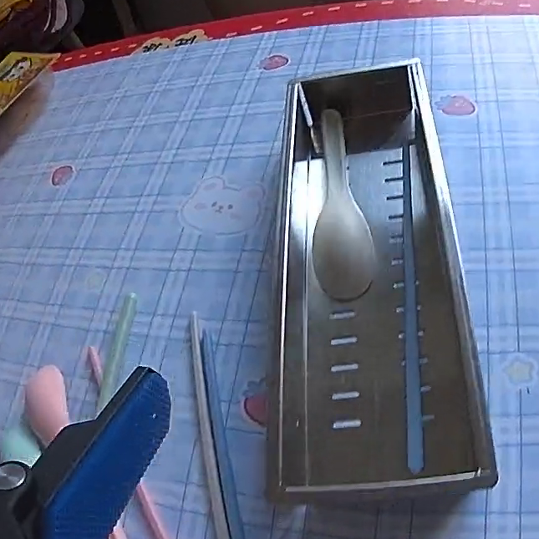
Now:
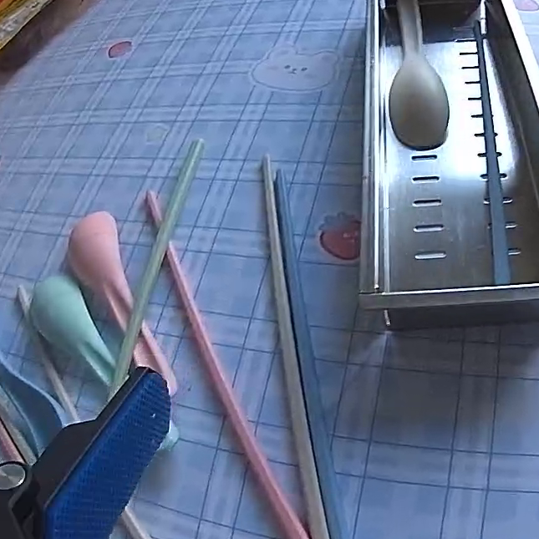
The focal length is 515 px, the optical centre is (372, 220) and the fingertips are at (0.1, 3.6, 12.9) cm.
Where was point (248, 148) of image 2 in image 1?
[178, 302]
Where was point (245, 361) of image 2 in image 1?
[184, 522]
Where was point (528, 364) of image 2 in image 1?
[440, 530]
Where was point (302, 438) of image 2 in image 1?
out of view
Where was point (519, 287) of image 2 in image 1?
[421, 483]
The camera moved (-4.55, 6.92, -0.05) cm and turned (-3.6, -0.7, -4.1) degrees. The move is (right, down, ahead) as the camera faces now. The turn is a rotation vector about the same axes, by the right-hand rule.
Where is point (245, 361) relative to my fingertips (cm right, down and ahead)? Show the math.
In image 1: (184, 522)
Lens distortion: too large to triangulate
Depth ≈ 23.4 cm
Right of the camera ≈ -6.1 cm
Down from the camera ≈ 6.7 cm
From the fingertips = (right, down, depth) - fingertips = (-6.1, 6.7, 23.4) - (0.1, 3.6, 12.9) = (-6.2, 3.1, 10.5) cm
Between the fingers? no
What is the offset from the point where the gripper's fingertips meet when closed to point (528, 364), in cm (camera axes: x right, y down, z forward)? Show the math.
In image 1: (440, 530)
Lens distortion: too large to triangulate
Depth ≈ 21.7 cm
Right of the camera ≈ 7.0 cm
Down from the camera ≈ 6.5 cm
From the fingertips = (right, down, depth) - fingertips = (7.0, 6.5, 21.7) - (0.1, 3.6, 12.9) = (6.9, 2.9, 8.8) cm
Between the fingers? no
